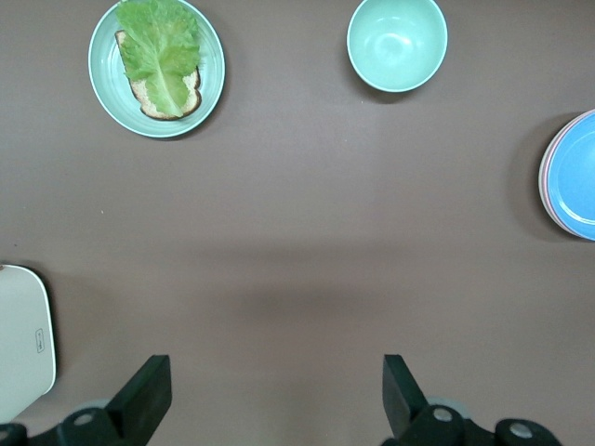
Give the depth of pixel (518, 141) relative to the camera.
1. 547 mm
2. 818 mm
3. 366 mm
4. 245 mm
1
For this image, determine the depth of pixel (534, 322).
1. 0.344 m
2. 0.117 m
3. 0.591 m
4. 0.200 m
3
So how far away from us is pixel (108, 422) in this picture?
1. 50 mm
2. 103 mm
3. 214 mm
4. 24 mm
2
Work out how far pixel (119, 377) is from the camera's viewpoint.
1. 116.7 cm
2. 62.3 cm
2
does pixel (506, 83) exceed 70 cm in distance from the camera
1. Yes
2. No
2
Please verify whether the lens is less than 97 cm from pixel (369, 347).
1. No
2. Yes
2
